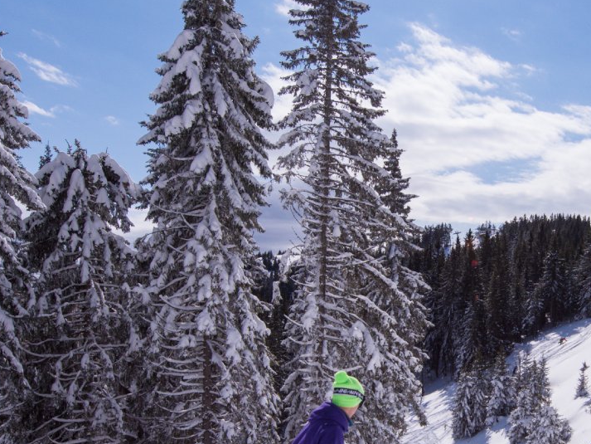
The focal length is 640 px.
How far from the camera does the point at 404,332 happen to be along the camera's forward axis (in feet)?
80.1

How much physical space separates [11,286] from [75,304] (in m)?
2.22

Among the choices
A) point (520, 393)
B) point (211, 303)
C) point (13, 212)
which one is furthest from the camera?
point (520, 393)

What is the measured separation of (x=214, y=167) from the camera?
17.9 metres

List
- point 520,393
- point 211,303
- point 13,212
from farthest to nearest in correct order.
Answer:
1. point 520,393
2. point 13,212
3. point 211,303

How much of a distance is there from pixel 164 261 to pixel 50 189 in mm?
3747

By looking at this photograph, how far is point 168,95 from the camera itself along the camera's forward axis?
62.5ft

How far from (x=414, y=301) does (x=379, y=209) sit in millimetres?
6139

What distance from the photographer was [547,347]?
238ft

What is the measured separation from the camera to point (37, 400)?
1960 cm

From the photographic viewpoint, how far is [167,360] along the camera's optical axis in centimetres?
1705

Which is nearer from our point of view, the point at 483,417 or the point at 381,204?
the point at 381,204

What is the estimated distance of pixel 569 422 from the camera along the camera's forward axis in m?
48.0

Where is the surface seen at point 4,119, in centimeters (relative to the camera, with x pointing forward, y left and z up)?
(2170, 765, 263)

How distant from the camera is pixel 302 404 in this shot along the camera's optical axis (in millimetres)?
18647

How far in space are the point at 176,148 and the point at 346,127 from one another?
4.75 metres

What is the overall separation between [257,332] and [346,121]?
6.89 m

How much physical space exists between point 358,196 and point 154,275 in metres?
6.18

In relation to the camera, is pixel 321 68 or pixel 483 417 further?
pixel 483 417

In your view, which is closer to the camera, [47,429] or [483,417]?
[47,429]

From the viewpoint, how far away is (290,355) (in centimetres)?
2943

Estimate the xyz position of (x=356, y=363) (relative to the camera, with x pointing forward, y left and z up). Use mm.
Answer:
(19080, -1846, -4243)

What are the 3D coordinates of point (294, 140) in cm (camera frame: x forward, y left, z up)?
(2013, -21, 229)
